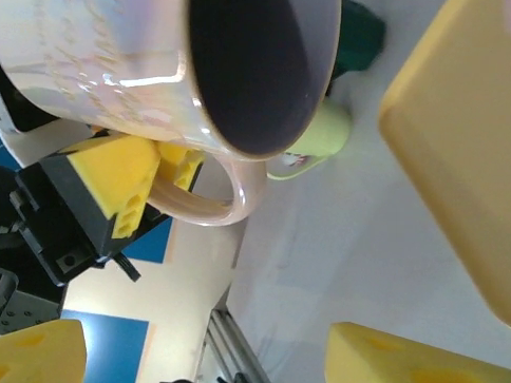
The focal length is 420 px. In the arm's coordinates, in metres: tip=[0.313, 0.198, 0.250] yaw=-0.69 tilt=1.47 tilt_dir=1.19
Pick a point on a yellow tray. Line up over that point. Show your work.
Yellow tray: at (460, 106)
Where the gripper would land: right of the image
Error right in the image ≈ -0.032 m
Error up in the image ≈ 0.249 m
Image right, in the arm's axes = (cos(yaw), sin(yaw)) = (cos(-0.69), sin(-0.69)) = (0.771, -0.637)
Image up, in the arm's axes = (-sin(yaw), cos(yaw)) = (0.637, 0.771)
Move = error right · image right + error up · image up = -0.032 · (0.771, -0.637) + 0.249 · (0.637, 0.771) = (0.134, 0.212) m
Target = tip + move = (0.313, 0.198) + (0.134, 0.212) = (0.447, 0.410) m
Length of the move = √(0.134² + 0.212²) = 0.251 m
Lined up before the move (within 0.02 m)? 0.251 ≥ 0.02, so no
